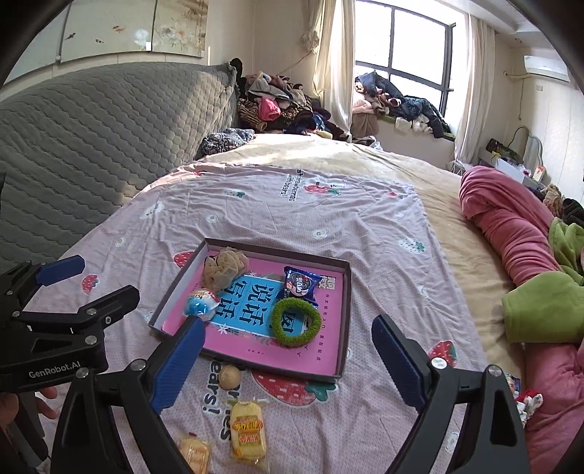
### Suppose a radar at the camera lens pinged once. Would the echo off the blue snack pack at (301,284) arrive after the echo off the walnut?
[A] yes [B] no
[A]

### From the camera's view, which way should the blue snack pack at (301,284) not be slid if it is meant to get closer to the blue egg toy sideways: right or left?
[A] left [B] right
[B]

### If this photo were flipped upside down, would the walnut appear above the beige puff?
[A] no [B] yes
[B]

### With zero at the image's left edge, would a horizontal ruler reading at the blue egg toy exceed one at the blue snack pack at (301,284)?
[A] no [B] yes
[A]

